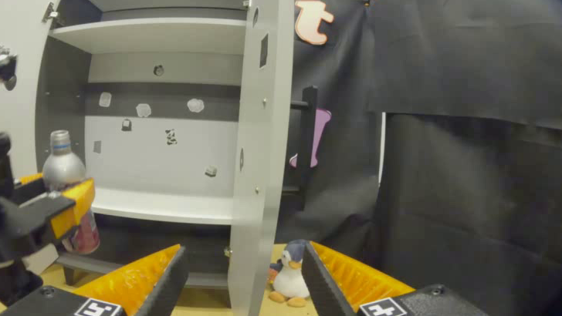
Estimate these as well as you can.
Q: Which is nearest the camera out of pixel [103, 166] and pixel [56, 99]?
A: Pixel [56, 99].
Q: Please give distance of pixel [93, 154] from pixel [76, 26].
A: 42.2 cm.
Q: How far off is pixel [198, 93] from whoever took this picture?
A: 62.6 cm.
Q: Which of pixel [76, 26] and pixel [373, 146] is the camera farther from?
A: Pixel [373, 146].
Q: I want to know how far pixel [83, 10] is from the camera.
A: 37.7 cm.
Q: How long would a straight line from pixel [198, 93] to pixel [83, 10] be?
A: 45.4 cm.
